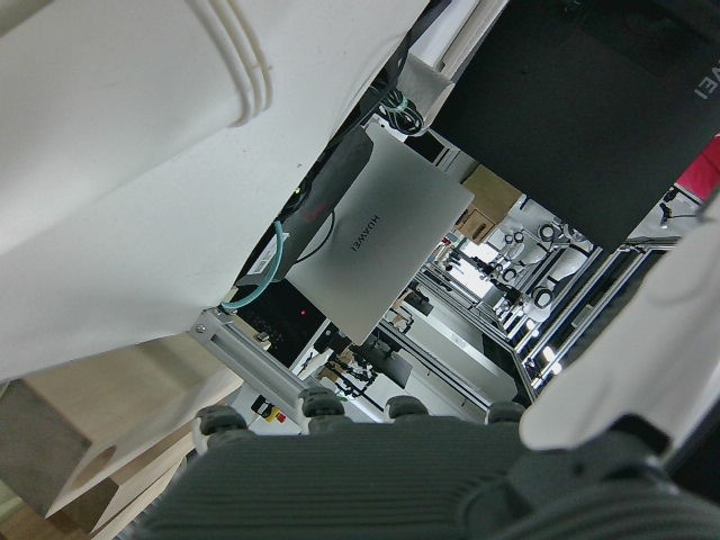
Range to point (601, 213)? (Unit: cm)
70.0 cm

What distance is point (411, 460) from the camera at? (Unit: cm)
10.2 cm

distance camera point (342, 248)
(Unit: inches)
35.1 in

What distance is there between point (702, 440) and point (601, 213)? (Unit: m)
0.631 m

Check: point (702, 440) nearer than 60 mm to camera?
No

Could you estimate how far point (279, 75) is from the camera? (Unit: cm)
37.0 cm

